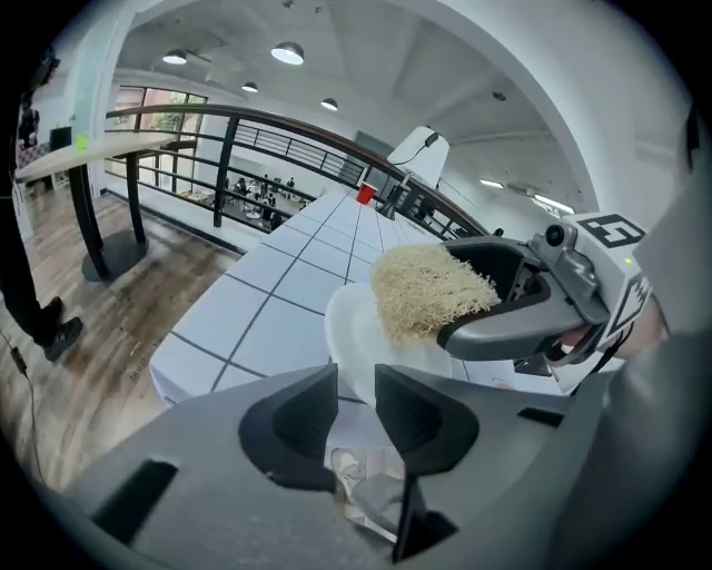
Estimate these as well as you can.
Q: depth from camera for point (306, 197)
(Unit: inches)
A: I'd say 40.3 inches.
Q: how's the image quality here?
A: it's bright enough to see well, but the fisheye lens bends everything and the corners go black.
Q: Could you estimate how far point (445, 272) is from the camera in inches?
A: I'd estimate 4.0 inches.
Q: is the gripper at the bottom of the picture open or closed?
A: open, with a gap between the jaws
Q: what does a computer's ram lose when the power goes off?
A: whatever data was stored in it
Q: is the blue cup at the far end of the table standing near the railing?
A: there's a cup there, but it's red
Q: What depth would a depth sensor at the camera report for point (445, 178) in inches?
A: Roughly 218.5 inches from the viewpoint.
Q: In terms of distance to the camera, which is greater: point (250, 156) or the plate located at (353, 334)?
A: Point (250, 156) sits farther back.
